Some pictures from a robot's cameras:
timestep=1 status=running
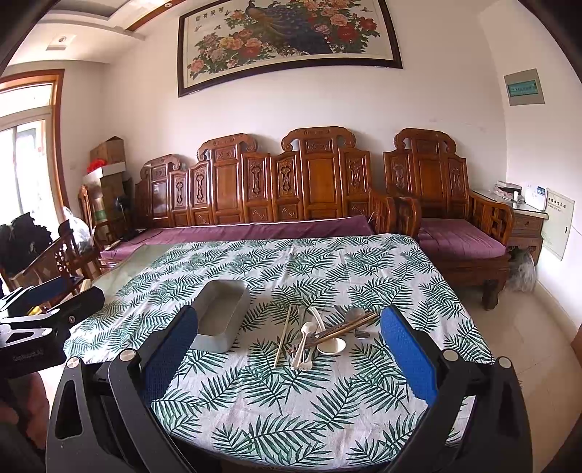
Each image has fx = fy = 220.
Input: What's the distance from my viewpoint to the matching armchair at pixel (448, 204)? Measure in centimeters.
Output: 131.1cm
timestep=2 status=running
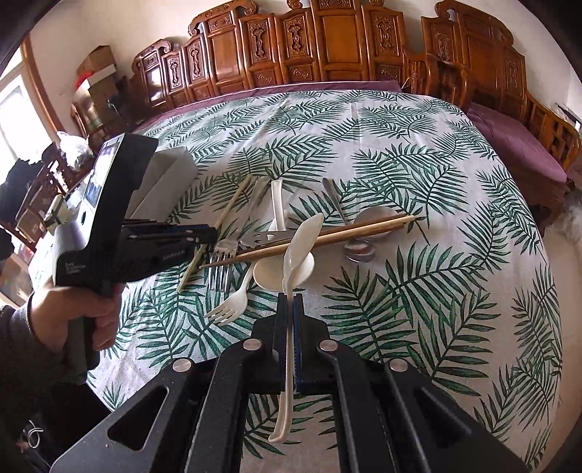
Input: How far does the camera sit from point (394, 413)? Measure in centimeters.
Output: 4.8cm
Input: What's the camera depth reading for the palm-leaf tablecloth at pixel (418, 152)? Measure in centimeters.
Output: 29.2cm
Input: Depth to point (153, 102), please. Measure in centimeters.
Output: 130.4cm
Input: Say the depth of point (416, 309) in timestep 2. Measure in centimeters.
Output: 16.8cm
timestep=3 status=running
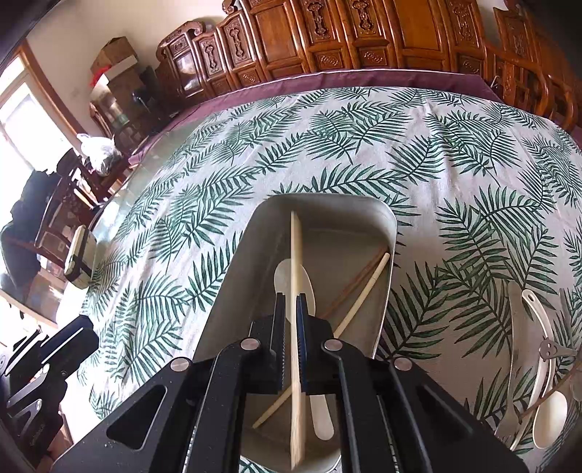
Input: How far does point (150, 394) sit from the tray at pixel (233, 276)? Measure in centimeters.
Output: 13.0cm
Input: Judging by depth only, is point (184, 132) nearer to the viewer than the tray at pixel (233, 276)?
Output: No
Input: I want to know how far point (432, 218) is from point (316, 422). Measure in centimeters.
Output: 21.4cm
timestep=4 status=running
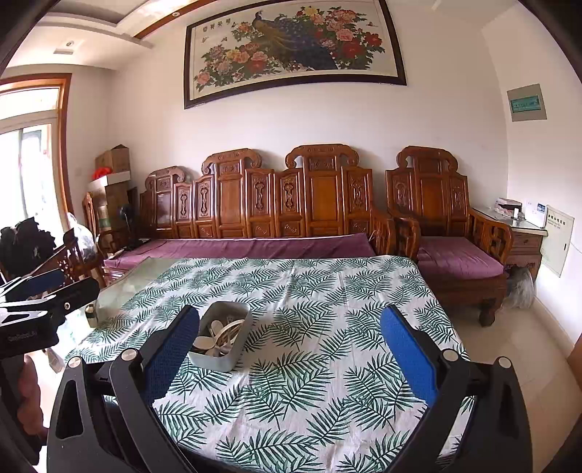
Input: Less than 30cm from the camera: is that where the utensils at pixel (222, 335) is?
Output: No
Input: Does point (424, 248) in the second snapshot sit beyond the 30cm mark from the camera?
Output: No
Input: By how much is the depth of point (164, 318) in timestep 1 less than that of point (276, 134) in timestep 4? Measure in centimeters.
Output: 99.4cm
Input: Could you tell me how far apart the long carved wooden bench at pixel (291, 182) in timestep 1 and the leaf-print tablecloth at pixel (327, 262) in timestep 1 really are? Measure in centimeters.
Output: 93.6cm
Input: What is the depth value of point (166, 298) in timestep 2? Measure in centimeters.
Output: 21.8cm
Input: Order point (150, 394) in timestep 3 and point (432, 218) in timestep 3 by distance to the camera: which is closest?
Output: Point (150, 394) in timestep 3
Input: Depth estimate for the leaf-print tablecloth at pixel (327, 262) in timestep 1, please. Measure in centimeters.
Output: 73.5cm
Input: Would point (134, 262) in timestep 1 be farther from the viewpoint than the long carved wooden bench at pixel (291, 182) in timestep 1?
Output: No
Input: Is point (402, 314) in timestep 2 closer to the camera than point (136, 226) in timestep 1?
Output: Yes
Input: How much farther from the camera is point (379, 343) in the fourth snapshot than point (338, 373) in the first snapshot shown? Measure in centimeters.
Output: 12.7cm
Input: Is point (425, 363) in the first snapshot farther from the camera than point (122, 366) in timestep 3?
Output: No
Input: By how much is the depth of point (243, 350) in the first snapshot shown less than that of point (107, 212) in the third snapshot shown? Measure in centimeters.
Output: 10.3cm
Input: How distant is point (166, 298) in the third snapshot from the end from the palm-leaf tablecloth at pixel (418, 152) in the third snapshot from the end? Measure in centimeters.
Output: 40.7cm
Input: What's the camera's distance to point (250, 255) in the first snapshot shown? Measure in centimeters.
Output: 83.6cm
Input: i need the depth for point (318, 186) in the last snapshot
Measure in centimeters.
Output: 152.0cm
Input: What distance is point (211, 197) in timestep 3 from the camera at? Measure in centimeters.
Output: 32.3cm
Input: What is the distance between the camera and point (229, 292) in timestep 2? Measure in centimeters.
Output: 21.2cm
